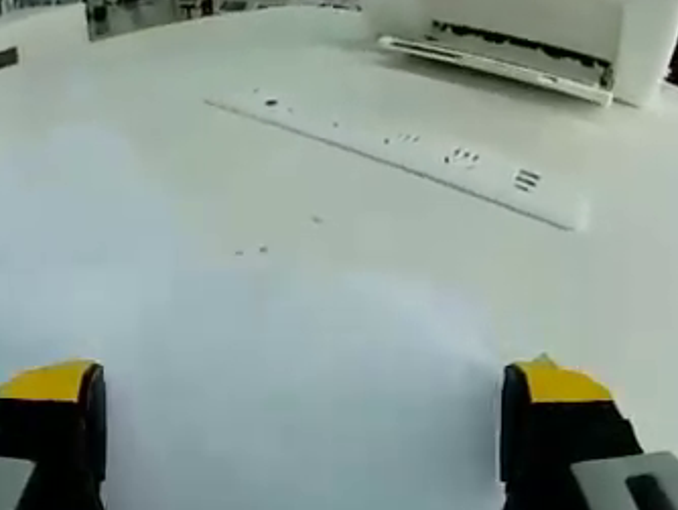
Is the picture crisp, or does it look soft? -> It looks soft and a little blurry, with fine details smeared.
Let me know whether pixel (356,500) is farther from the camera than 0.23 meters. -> No
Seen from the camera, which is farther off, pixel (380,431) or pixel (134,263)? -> Pixel (134,263)
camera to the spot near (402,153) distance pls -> 0.247 meters
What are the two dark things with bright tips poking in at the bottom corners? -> They look like the two fingers of the gripper that the camera is mounted on.
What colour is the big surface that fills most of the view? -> It is white or off-white, with a bluish tint in places.
